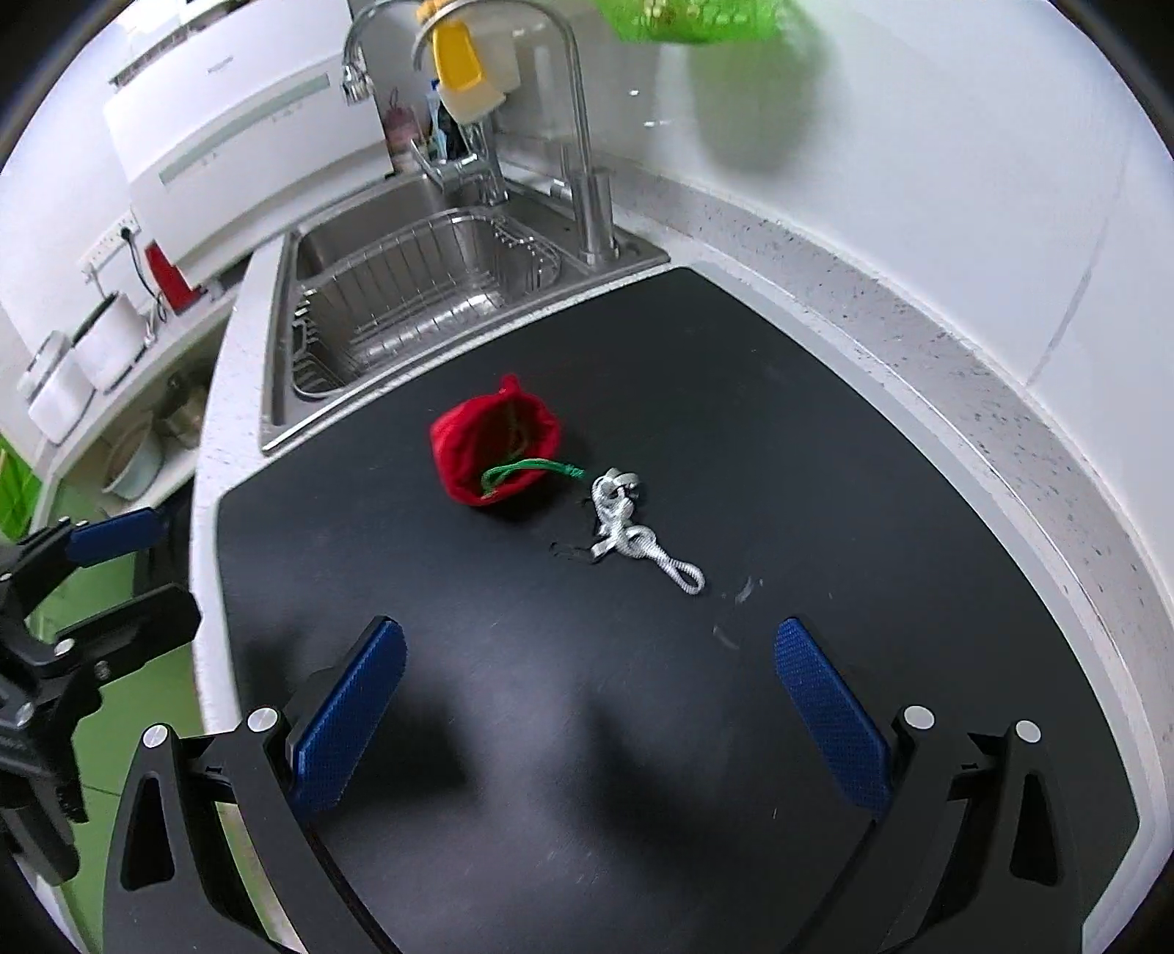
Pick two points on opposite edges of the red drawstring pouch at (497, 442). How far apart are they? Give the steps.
True span ≈ 6.5 cm
Edge pixels: (438, 476), (551, 412)
Span in pixels = √((551 − 438)² + (476 − 412)²) = 130 px
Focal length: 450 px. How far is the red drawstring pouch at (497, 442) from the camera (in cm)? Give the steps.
Depth = focal length × true span ÷ span in pixels = 450 × 6.5 ÷ 130 = 22.5 cm
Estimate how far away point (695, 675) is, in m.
0.18
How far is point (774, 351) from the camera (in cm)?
29.1
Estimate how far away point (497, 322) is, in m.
0.34
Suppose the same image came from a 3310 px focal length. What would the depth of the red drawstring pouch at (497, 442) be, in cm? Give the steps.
Depth = focal length × true span ÷ span in pixels = 3310 × 6.5 ÷ 130 = 165.5 cm
